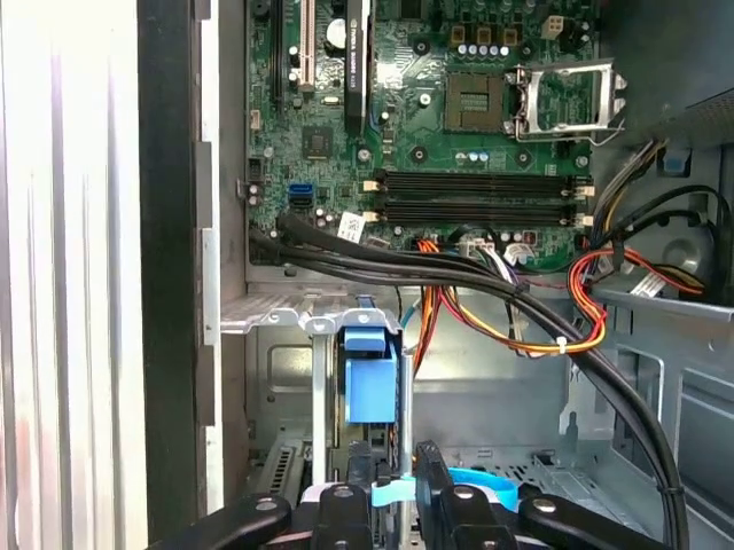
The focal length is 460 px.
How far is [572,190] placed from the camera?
316 millimetres

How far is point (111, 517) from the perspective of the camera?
34.9 centimetres

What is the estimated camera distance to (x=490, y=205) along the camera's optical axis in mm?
321

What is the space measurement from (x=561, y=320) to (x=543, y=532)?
0.579 feet

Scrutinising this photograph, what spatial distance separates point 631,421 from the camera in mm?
236

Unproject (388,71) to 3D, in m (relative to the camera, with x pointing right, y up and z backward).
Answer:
(0.015, 0.147, -0.318)

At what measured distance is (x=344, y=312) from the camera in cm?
19.2

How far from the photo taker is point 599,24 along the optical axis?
12.62 inches

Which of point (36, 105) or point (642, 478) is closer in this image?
point (642, 478)

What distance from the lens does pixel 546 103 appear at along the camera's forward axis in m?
0.324

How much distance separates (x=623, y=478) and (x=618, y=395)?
0.274 ft

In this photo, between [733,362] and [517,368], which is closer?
[733,362]

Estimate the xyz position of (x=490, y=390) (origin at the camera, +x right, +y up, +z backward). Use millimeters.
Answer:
(97, -87, -356)

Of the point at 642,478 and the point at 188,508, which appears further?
the point at 642,478

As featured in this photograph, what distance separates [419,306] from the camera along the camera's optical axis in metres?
0.280

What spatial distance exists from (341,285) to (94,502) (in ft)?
0.839

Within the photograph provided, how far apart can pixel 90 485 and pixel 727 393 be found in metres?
0.419

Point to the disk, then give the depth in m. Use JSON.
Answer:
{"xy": [369, 384], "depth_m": 0.189}
